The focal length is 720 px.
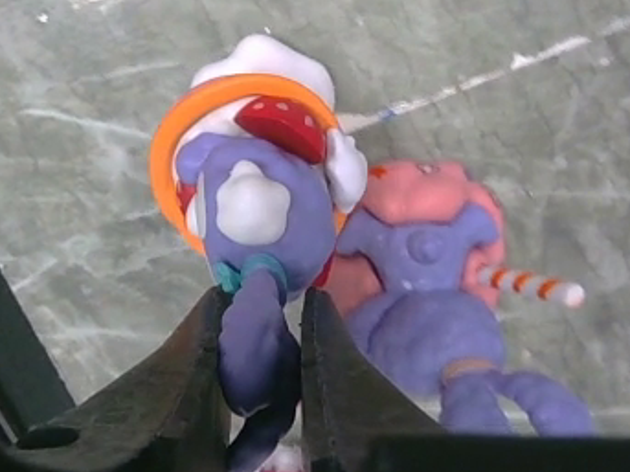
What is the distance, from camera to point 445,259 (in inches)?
7.76

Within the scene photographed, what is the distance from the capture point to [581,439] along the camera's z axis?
0.114 feet

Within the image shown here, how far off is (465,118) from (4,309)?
158mm

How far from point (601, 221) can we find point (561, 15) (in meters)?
0.065

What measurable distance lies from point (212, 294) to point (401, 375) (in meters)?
0.066

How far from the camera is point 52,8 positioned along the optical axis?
0.198m

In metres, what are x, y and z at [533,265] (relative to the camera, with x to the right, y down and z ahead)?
(0.069, 0.009, 0.231)

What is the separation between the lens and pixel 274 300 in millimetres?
120

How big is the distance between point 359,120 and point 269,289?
10.1 centimetres

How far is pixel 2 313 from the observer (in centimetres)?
23.3

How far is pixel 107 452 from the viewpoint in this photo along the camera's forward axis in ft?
0.223

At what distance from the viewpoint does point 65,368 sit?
238 mm

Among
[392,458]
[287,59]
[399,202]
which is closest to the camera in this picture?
[392,458]

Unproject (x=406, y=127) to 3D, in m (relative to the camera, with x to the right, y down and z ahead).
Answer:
(0.027, -0.032, 0.214)

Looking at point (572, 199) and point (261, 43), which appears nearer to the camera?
point (261, 43)

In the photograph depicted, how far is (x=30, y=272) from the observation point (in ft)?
0.740

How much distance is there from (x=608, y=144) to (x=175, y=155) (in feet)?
0.437

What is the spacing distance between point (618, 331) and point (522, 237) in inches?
1.90

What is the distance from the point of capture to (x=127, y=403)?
8.7cm

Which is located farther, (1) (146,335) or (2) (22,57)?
(1) (146,335)

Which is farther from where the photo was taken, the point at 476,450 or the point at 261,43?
the point at 261,43

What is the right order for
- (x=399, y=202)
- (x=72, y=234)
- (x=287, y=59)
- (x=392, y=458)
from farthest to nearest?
1. (x=72, y=234)
2. (x=399, y=202)
3. (x=287, y=59)
4. (x=392, y=458)

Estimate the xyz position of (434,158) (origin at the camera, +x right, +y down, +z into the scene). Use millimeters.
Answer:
(36, -23, 218)
